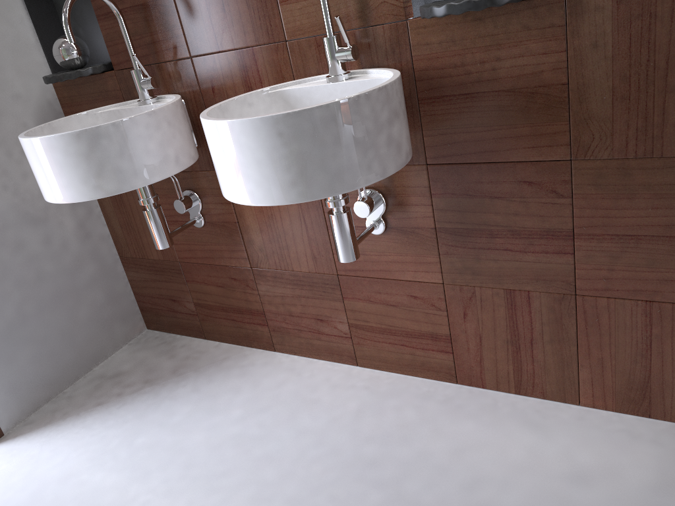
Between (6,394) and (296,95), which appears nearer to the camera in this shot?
(296,95)

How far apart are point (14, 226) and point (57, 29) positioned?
0.66 metres

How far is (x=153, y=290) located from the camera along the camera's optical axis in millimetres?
2131

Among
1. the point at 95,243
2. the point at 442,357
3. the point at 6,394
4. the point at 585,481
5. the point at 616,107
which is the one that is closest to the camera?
the point at 616,107

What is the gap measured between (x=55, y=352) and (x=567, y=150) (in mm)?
1693

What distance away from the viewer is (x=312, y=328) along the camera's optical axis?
1.80m

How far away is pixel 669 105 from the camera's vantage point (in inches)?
41.8

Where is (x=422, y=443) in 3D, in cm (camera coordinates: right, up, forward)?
(21, -47, 144)

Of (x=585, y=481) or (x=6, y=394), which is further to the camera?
(x=6, y=394)

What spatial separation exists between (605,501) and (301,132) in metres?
0.96

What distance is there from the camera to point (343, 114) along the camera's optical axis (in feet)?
3.36

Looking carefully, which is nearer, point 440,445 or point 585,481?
point 585,481

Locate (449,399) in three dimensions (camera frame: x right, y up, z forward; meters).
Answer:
(0.30, -0.39, 1.56)

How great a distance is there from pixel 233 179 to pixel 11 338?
116 centimetres

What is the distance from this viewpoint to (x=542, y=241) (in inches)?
51.1

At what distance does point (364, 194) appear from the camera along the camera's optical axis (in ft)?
4.68

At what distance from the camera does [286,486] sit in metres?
1.40

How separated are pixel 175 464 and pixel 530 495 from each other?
2.93 feet

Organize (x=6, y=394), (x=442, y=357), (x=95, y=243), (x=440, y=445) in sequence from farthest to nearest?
(x=95, y=243) > (x=6, y=394) > (x=442, y=357) > (x=440, y=445)

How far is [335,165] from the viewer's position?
1.05 metres

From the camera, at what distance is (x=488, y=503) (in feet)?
4.08

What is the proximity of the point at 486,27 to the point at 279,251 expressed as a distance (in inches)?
33.7

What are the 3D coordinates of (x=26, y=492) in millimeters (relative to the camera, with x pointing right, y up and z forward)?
(-829, -639, 1560)
